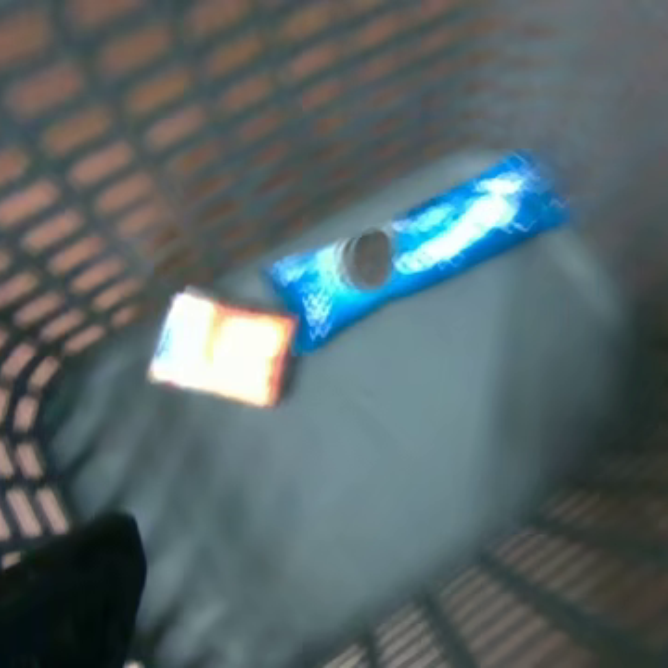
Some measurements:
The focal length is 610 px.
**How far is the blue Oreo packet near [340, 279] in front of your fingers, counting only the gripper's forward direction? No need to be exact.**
28 cm from the fingertips.

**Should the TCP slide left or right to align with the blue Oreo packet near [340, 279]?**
Left, as far as I can tell.

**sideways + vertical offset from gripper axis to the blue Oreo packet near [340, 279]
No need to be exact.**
It's 5 cm left and 6 cm down.

